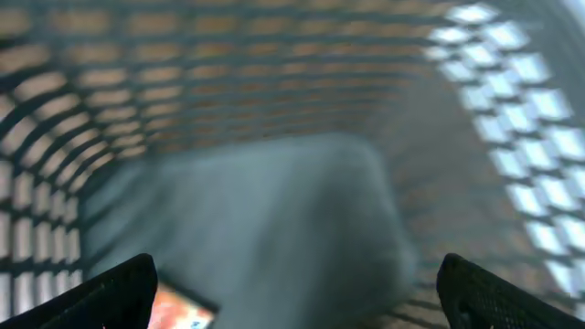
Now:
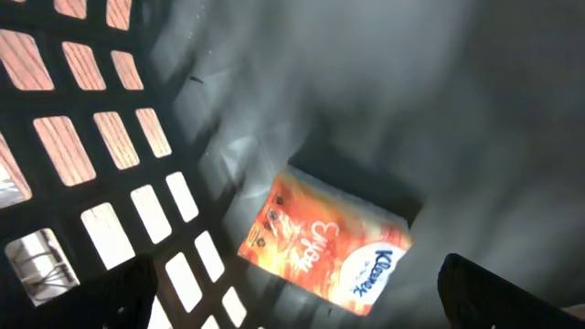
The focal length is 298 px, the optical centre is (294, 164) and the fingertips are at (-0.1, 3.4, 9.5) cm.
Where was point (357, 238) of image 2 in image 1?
[183, 315]
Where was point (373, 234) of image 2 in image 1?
[191, 314]
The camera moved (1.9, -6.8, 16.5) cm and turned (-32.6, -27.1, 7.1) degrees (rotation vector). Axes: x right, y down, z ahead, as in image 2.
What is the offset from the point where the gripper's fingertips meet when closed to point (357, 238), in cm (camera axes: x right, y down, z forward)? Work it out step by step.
In image 1: (183, 315)
Lens distortion: small
Corrected for the turn = (183, 315) rotated by (32.6, 27.1, -7.1) degrees = (342, 132)
Parallax in y = 132 - 238 = -106 px
Pixels from centre = 132 - 164 = -32 px
Depth = (focal length × move down - pixels from centre × move ahead) / parallax = (298 × (-6.8) - (-32) × 16.5) / (-106) = (-2026.4 - (-528)) / (-106) = -1498.4 / (-106) = 14.1 cm
Right of the camera = (x - centre x) × depth / focal length = (357 - 294) × 14.1 / 298 = 3.0 cm
Down from the camera = (y - centre y) × depth / focal length = (238 - 164) × 14.1 / 298 = 3.5 cm
From the fingertips = (right, down, depth) - fingertips = (3.0, 3.5, 14.1) - (-0.1, 3.4, 9.5) = (3.1, 0.1, 4.6) cm
Would closing now pinch that exact spot? no
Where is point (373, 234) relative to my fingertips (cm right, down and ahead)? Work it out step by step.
In image 1: (191, 314)
Lens distortion: small
Corrected for the turn = (191, 314) rotated by (32.6, 27.1, -7.1) degrees = (349, 131)
Parallax in y = 131 - 234 = -103 px
Pixels from centre = 131 - 164 = -33 px
Depth = (focal length × move down - pixels from centre × move ahead) / parallax = (298 × (-6.8) - (-33) × 16.5) / (-103) = (-2026.4 - (-544.5)) / (-103) = -1481.9 / (-103) = 14.4 cm
Right of the camera = (x - centre x) × depth / focal length = (373 - 294) × 14.4 / 298 = 3.8 cm
Down from the camera = (y - centre y) × depth / focal length = (234 - 164) × 14.4 / 298 = 3.4 cm
From the fingertips = (right, down, depth) - fingertips = (3.8, 3.4, 14.4) - (-0.1, 3.4, 9.5) = (3.9, 0.0, 4.9) cm
Would closing now pinch that exact spot? no
